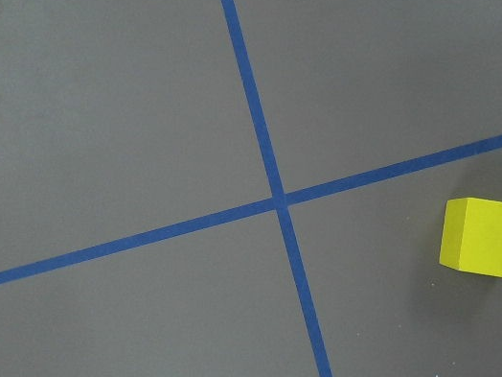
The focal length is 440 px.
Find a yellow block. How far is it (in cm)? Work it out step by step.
Location: (490, 238)
Edge pixels: (484, 274), (495, 200)
Size in pixels = √((495 - 484)² + (274 - 200)²) = 75 px
True size ≈ 5.1 cm
Distance from the camera = focal length · true size / size in pixels = 440 · 5.1 / 75 = 29.9 cm
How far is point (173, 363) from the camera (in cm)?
36.8
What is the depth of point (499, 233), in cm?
30.1
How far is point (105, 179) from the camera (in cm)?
37.4
